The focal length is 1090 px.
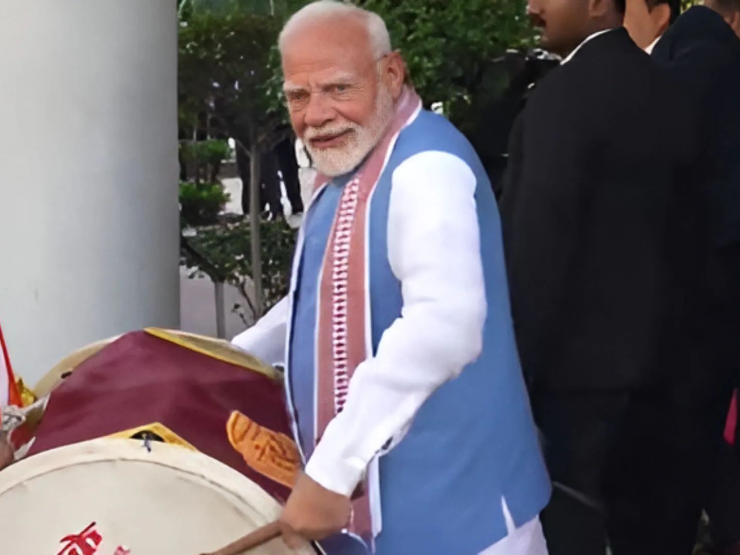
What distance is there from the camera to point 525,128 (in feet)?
7.51

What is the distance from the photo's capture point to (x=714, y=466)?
2.91m

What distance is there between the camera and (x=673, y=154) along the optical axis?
2.46 metres

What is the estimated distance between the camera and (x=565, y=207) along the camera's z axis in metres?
2.20

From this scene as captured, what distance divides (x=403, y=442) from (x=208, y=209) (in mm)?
3348

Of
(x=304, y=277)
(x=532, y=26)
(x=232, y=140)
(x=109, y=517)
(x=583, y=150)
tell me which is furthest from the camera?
(x=232, y=140)

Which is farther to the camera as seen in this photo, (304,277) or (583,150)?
(583,150)

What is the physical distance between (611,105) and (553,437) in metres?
0.75

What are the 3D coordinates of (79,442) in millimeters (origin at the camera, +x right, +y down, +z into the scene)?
(-422, 239, 1578)

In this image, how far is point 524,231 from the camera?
7.22 feet

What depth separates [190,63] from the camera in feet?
13.8

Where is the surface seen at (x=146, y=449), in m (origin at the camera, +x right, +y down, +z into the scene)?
(-0.31, 0.24, 1.51)

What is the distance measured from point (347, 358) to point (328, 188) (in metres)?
0.29

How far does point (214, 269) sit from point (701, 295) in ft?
8.38

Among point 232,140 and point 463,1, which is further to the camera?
point 232,140

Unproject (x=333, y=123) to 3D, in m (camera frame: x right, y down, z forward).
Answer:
(-0.06, -0.24, 1.67)

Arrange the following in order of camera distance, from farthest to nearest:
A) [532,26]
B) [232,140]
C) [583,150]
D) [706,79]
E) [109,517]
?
[232,140] > [532,26] > [706,79] > [583,150] > [109,517]

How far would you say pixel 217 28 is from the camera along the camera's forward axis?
4141mm

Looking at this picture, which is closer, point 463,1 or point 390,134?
point 390,134

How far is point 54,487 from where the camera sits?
151cm

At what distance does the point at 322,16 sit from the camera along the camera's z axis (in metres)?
1.65

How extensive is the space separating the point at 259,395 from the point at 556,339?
75cm

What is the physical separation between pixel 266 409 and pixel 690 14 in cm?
162
